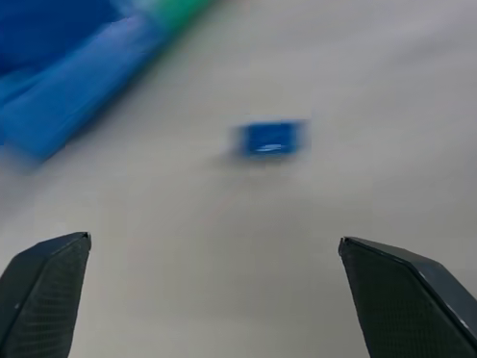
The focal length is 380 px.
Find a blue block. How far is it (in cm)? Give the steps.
Position in the image: (263, 140)
Edge pixels: (242, 140), (302, 138)
Apparent size = sqrt((302 - 242)^2 + (140 - 138)^2) = 60 px
True size ≈ 3.1 cm
Distance = focal length * true size / apparent size = 380 * 3.1 / 60 = 19.6 cm
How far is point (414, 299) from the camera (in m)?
0.07
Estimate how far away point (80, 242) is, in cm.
9.4
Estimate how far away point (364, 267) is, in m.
0.09
